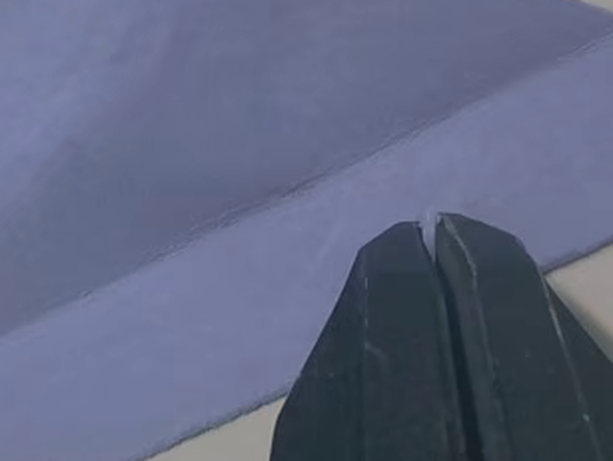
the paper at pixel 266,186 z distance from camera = 11.8 cm
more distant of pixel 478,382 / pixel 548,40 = pixel 548,40
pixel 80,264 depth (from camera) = 12.2 cm
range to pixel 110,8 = 12.4 cm
